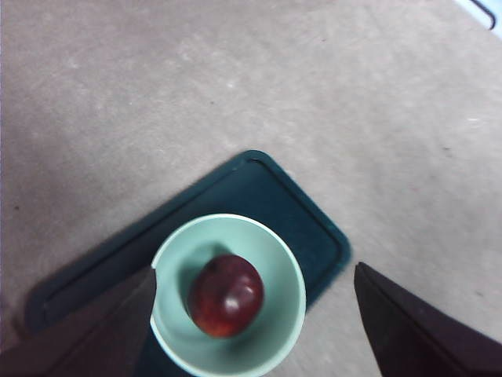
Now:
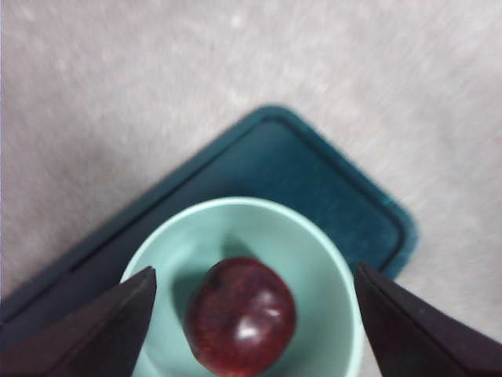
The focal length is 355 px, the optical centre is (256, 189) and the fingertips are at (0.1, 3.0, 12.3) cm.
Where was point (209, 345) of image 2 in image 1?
[206, 309]
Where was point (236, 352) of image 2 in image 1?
[224, 313]
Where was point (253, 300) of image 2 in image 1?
[237, 280]
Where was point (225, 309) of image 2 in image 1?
[219, 283]
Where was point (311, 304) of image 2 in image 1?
[273, 291]
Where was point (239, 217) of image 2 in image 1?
[228, 228]
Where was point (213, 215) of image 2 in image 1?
[210, 226]
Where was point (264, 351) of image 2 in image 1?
[243, 313]
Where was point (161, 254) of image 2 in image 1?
[174, 250]
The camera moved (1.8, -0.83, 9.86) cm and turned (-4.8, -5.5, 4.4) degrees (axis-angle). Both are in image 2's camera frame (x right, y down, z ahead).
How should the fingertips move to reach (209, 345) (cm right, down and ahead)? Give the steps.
Same point in image 1: (206, 309)
Lens distortion: small
Corrected for the turn = (206, 309) rotated by (4.8, 5.5, -4.4) degrees = (249, 278)
Parallax in y = 278 - 345 = -67 px
Pixels from centre = 278 - 189 = 89 px
Depth = (focal length · move down - pixels from centre · move ahead) / parallax = (355 · (-0.83) - 89 · 9.86) / (-67) = (-294.65 - 877.54) / (-67) = -1172.19 / (-67) = 17.5 cm
Right of the camera = (x - centre x) · depth / focal length = (209 - 256) · 17.5 / 355 = -2.3 cm
Down from the camera = (y - centre y) · depth / focal length = (345 - 189) · 17.5 / 355 = 7.7 cm
From the fingertips = (right, down, depth) - fingertips = (-2.3, 7.7, 17.5) - (0.1, 3.0, 12.3) = (-2.4, 4.7, 5.2) cm
Between the fingers? no
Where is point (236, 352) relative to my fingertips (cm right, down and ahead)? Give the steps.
Same point in image 1: (224, 313)
Lens distortion: small
Corrected for the turn = (224, 313) rotated by (4.8, 5.5, -4.4) degrees = (267, 281)
Parallax in y = 281 - 352 = -71 px
Pixels from centre = 281 - 189 = 92 px
Depth = (focal length · move down - pixels from centre · move ahead) / parallax = (355 · (-0.83) - 92 · 9.86) / (-71) = (-294.65 - 907.12) / (-71) = -1201.77 / (-71) = 16.9 cm
Right of the camera = (x - centre x) · depth / focal length = (236 - 256) · 16.9 / 355 = -1.0 cm
Down from the camera = (y - centre y) · depth / focal length = (352 - 189) · 16.9 / 355 = 7.8 cm
From the fingertips = (right, down, depth) - fingertips = (-1.0, 7.8, 16.9) - (0.1, 3.0, 12.3) = (-1.1, 4.8, 4.6) cm
Between the fingers? no
